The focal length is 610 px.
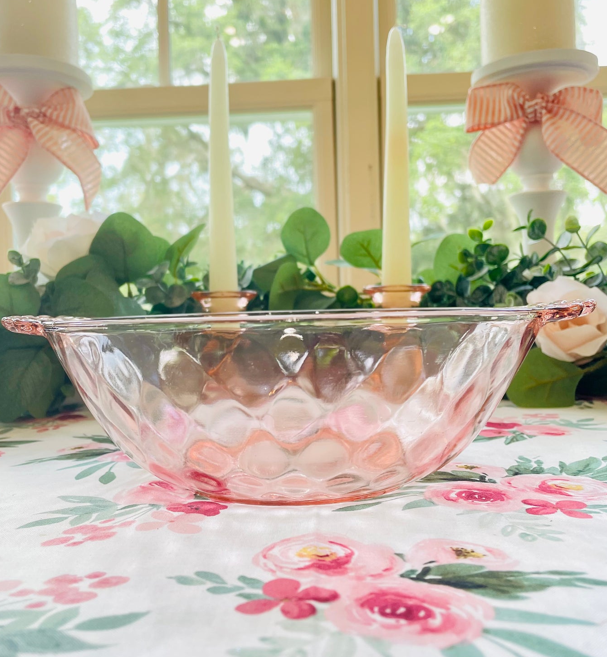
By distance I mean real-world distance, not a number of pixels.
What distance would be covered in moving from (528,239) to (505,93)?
0.54ft

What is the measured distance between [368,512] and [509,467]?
0.12 m

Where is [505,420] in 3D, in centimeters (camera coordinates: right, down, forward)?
(16, 7, 50)

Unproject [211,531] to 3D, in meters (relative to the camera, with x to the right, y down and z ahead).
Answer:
(-0.04, 0.08, 0.24)

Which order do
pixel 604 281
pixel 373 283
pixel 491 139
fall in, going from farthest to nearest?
pixel 373 283, pixel 491 139, pixel 604 281

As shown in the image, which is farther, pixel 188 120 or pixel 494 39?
pixel 188 120

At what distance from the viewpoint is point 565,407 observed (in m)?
0.56

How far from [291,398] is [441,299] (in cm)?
43

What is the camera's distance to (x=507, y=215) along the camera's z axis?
105 centimetres

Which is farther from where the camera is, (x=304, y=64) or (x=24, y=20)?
(x=304, y=64)

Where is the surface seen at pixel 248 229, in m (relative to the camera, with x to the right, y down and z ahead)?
(-0.09, -0.17, 1.05)

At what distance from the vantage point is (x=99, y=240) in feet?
1.87

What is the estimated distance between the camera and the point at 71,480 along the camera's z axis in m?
0.33

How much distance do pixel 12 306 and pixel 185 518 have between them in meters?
0.36

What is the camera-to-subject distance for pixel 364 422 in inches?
9.6

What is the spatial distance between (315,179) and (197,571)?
0.89 metres

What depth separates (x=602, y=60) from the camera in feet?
3.54

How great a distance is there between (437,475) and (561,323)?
0.92 ft

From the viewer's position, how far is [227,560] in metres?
0.21

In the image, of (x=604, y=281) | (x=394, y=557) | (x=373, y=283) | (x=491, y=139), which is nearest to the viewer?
(x=394, y=557)

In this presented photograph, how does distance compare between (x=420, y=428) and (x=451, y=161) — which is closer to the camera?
(x=420, y=428)

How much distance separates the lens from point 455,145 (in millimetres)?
1054

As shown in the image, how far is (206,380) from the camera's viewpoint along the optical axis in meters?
0.25
